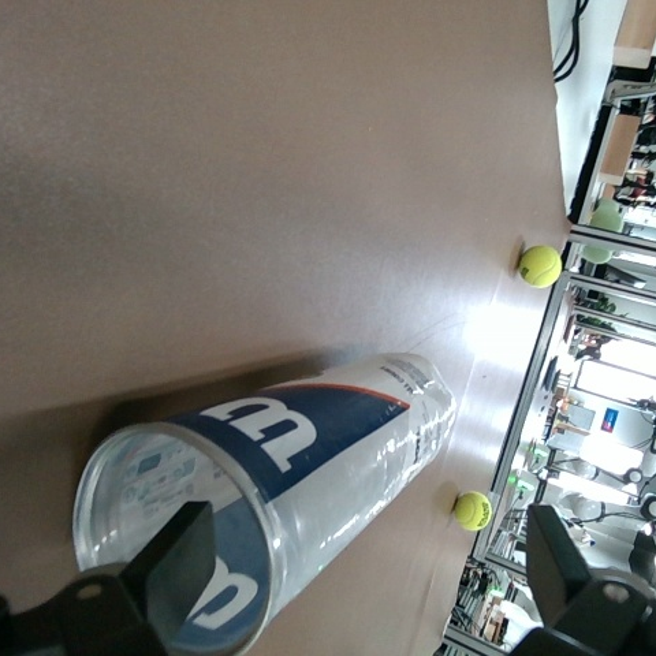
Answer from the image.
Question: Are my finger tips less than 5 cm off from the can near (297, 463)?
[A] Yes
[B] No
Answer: A

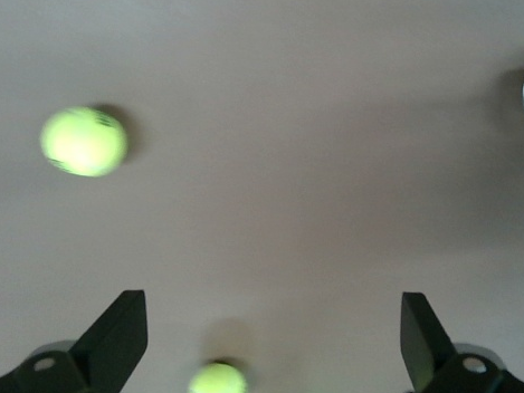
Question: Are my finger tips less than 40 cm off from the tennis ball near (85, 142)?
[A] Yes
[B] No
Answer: A

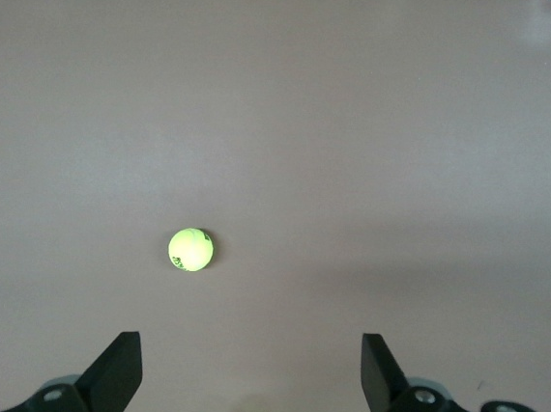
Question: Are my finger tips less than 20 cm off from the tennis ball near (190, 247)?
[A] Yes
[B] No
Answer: B

